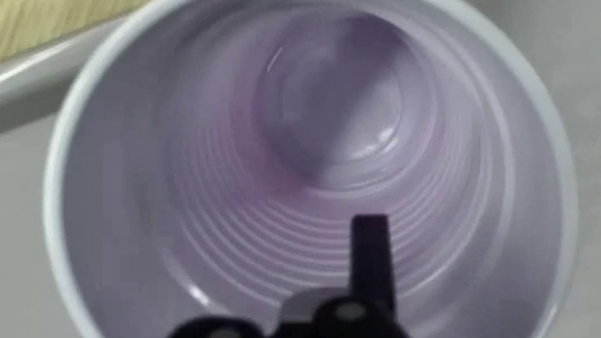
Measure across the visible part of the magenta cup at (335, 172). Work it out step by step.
Physical size ≈ 9.0 cm
Endpoints: (49, 160), (574, 183)
Apparent size = sqrt((574 - 49)^2 + (183 - 160)^2) = 526 px
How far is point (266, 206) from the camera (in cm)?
23.2
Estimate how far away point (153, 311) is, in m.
0.170
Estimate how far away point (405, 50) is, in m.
0.249
